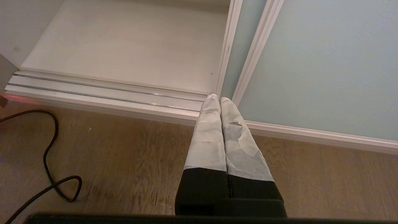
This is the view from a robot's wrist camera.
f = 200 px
Question: How far is the wood-grain floor near column 124, row 161 to the point at column 326, row 206? In m, please. Round it.
Answer: 0.66 metres

Question: How far is the point at column 23, row 129 to the point at column 225, row 70? In m, please. Round it.
Answer: 0.72 metres

Question: How far is the point at column 91, row 179 to the point at column 338, row 159? In m, please. Round it.
Answer: 0.84 metres

Question: How far is the point at column 81, row 209 to the point at column 361, row 172? In m, please. Round it.
Answer: 0.91 metres

Question: What's nearer the camera in this picture, the wood-grain floor near column 124, row 161 or the point at column 225, row 70?
Answer: The point at column 225, row 70

Question: Compare the depth of the point at column 81, row 209 and the point at column 361, row 172. Which is farther?
Answer: The point at column 361, row 172

